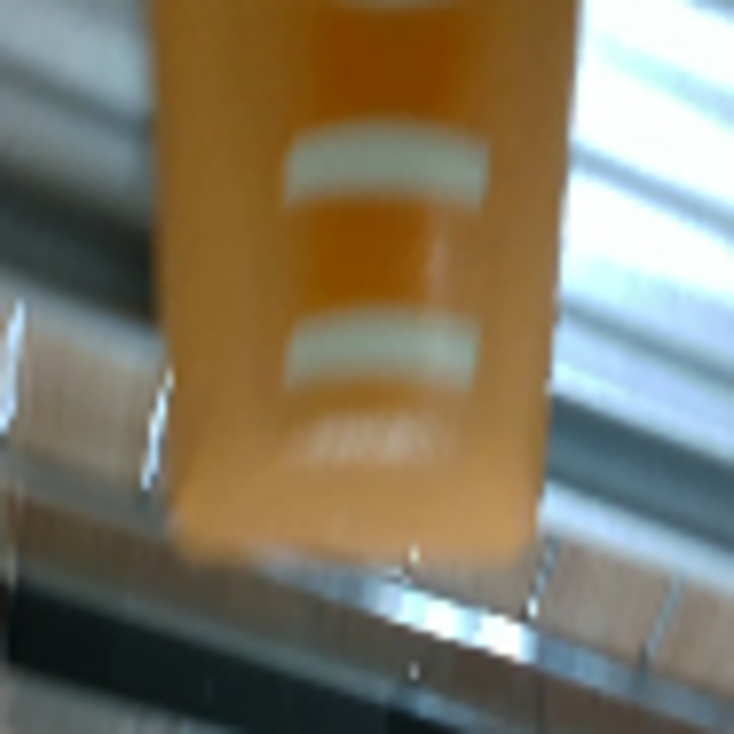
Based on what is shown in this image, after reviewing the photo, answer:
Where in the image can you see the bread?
(367, 217)

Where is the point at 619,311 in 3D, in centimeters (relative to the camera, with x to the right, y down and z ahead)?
(4.5, -0.7, 17.4)

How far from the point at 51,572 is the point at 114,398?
0.115 ft

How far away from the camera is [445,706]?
24.9 cm

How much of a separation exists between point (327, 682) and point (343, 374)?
0.144m

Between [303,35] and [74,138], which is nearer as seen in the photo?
[303,35]

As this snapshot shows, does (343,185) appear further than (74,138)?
No

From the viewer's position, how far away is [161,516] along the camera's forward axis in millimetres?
239

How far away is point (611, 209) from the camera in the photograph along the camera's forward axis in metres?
0.167

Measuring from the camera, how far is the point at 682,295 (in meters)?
0.172

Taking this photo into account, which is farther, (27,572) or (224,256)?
(27,572)

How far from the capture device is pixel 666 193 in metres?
0.165

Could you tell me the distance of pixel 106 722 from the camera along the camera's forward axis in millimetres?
222

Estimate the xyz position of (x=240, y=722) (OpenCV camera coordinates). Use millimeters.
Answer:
(-30, 63, 229)

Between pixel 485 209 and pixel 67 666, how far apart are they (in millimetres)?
152

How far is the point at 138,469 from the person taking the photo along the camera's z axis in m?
0.240

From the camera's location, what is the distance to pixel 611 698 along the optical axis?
264mm
